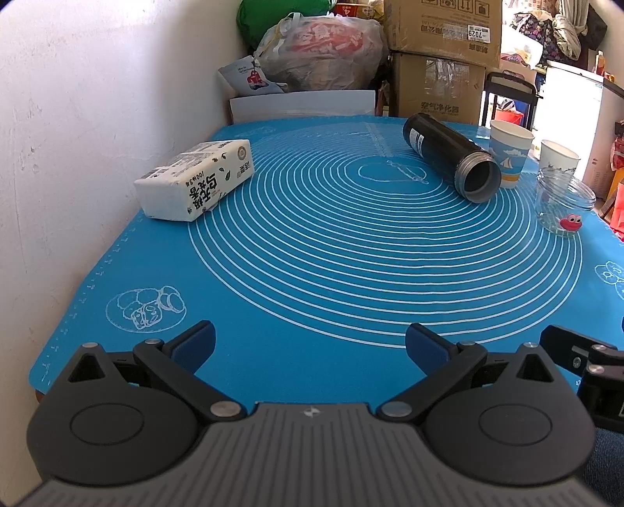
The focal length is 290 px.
1. How far off is the tissue pack seen at (196, 178) from point (270, 199)?
Just about 9.0cm.
2. Q: distance between point (271, 182) and the white wall seen at (77, 128)?
~25.8cm
3. Which is closer to the camera if you compare point (354, 298) and the tissue pack seen at (196, 178)?
point (354, 298)
4. Which is nearest the camera out of point (296, 236) and point (271, 182)?
The closer one is point (296, 236).
5. Measure the straight-line distance from point (354, 298) to point (339, 165).
Looks like 24.5cm.
6. how far away is the white wall seen at (77, 128) from the camera in this shot
That's 22.1cm.
7. For the log: distance between point (296, 236) and point (300, 218)?
Just about 3.0cm.
